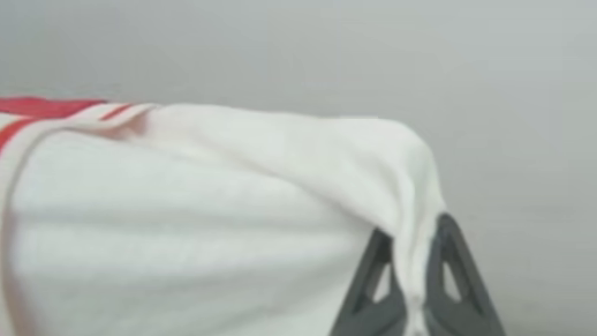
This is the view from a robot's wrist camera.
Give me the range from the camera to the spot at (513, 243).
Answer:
46.6 centimeters
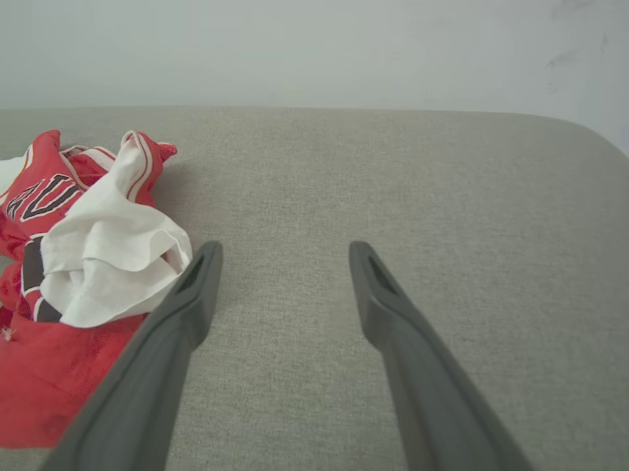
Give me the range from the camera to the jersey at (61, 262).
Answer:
16.8 centimeters
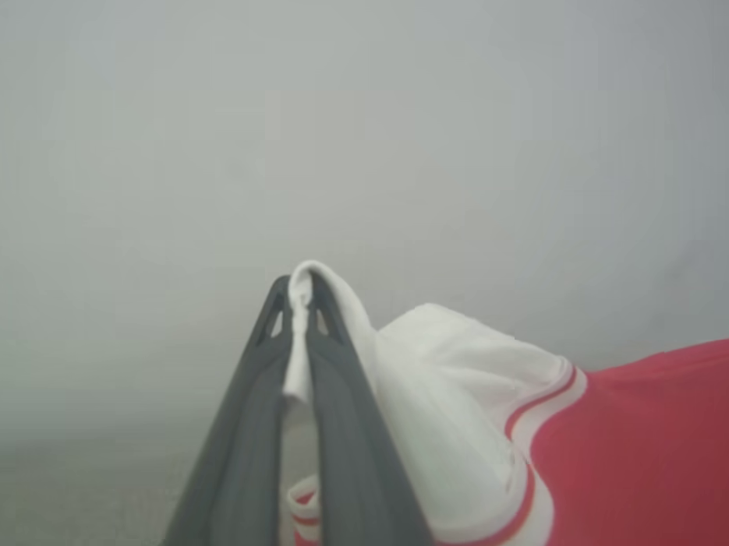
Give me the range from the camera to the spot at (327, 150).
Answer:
40.8 centimeters
